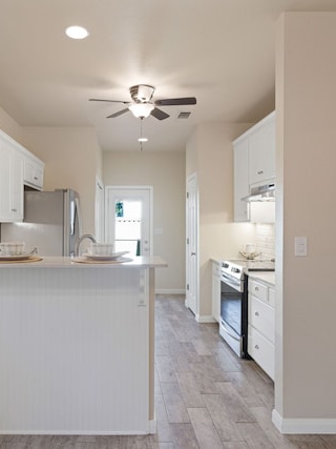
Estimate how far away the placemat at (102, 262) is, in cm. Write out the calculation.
Opposite edges: (71, 260), (133, 260)
Real size ≈ 36.6 cm
Size in pixels = 133 − 71 = 62 px
Focal length ≈ 370 px
Distance = focal length × real size ÷ size in pixels = 370 × 36.6 ÷ 62 = 218.4 cm
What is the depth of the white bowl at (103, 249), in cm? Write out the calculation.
Opposite edges: (88, 249), (114, 249)
Real size ≈ 16.0 cm
Size in pixels = 114 − 88 = 26 px
Distance = focal length × real size ÷ size in pixels = 370 × 16.0 ÷ 26 = 227.7 cm
